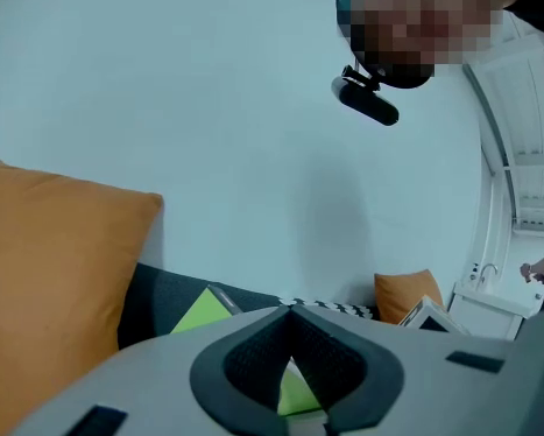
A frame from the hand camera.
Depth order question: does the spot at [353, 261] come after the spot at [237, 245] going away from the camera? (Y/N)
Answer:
Y.
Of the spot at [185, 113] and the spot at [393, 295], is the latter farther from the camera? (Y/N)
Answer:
Y.
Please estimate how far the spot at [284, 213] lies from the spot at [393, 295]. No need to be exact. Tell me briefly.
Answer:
It's about 367 mm.
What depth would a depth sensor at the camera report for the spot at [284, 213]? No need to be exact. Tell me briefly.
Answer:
404 mm or so.
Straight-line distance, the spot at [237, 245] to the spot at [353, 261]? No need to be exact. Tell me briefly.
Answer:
My estimate is 327 mm.
